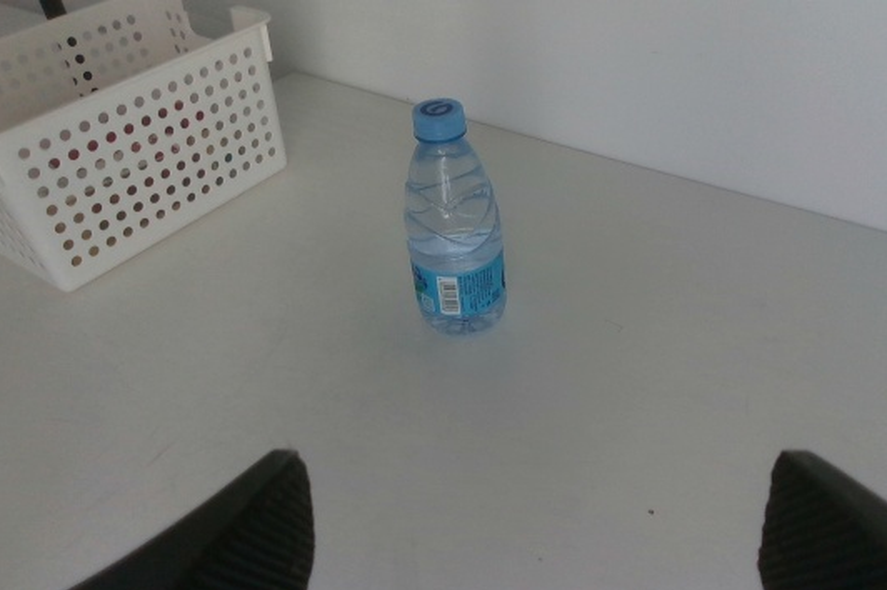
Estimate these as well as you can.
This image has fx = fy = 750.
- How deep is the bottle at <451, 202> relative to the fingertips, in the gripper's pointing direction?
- In the pointing direction, the distance still to close between the jaws and the bottle at <451, 202> is 36.7 cm.
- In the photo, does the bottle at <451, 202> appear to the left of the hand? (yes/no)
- yes
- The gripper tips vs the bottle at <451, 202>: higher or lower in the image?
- In the image, the gripper tips appear lower than the bottle at <451, 202>.
